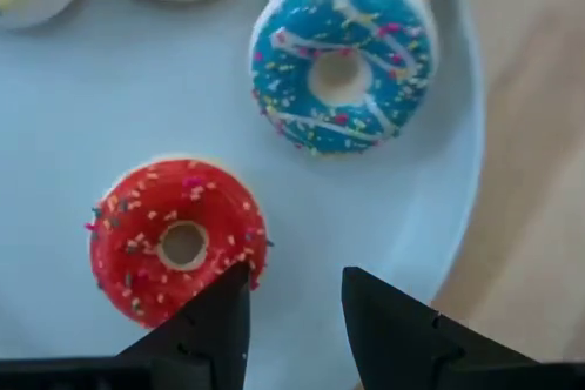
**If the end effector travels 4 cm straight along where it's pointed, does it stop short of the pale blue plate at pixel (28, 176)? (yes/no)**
No.

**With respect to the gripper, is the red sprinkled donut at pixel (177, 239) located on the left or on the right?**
Left.

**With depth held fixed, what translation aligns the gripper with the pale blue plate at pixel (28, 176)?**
8.3 cm left and 2.7 cm up.

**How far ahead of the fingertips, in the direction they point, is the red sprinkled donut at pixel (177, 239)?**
0.9 cm.

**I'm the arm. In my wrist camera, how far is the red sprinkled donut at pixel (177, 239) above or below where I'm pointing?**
0.9 cm up.

